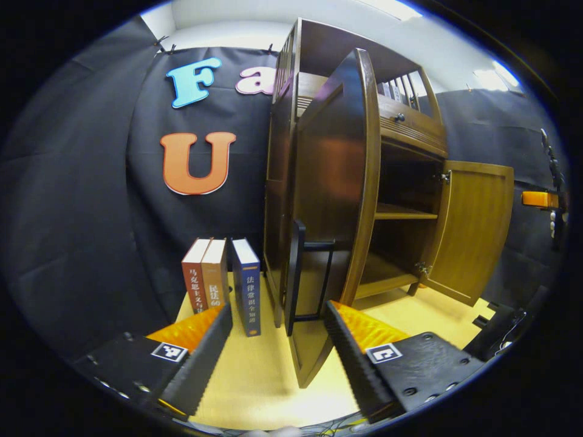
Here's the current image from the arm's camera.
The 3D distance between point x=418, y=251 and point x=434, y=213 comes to 176 millimeters.
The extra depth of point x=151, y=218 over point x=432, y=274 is 143 millimeters.
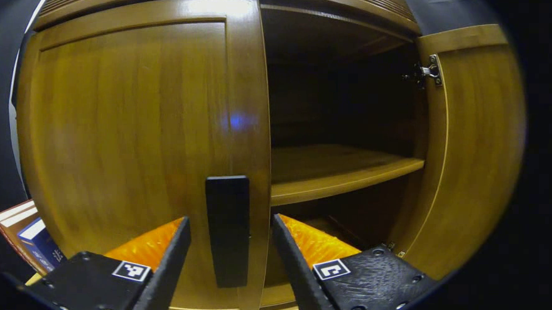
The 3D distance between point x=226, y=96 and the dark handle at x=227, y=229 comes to 120 millimeters.
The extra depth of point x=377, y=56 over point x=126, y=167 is 178 millimeters.
